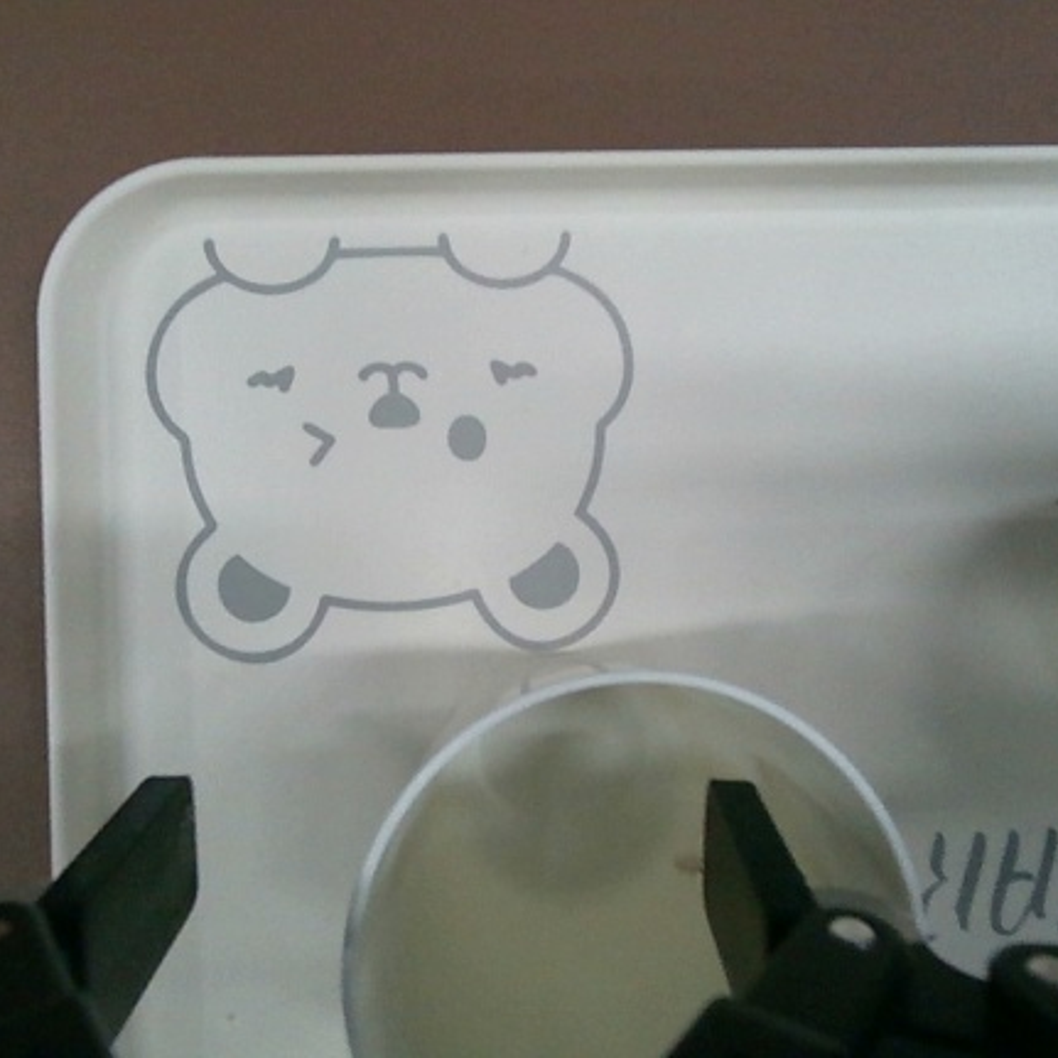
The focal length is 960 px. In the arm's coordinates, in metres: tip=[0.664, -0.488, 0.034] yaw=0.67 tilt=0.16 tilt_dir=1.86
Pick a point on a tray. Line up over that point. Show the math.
Tray: at (821, 371)
Where the gripper would land: (450, 796)
Offset right in the image: about 0.083 m
Offset up in the image: about 0.086 m
Image right, in the arm's axes = (cos(yaw), sin(yaw)) = (cos(0.67), sin(0.67)) = (0.784, 0.621)
Image up, in the arm's axes = (-sin(yaw), cos(yaw)) = (-0.621, 0.784)
Move = offset right * image right + offset up * image up = 0.083 * (0.784, 0.621) + 0.086 * (-0.621, 0.784) = (0.012, 0.119) m
Goal = tip + move = (0.664, -0.488) + (0.012, 0.119) = (0.676, -0.369) m
Distance to move = sqrt(0.012^2 + 0.119^2) = 0.120 m
Lined up before the move (within 0.02 m)? 0.120 >= 0.02, so no
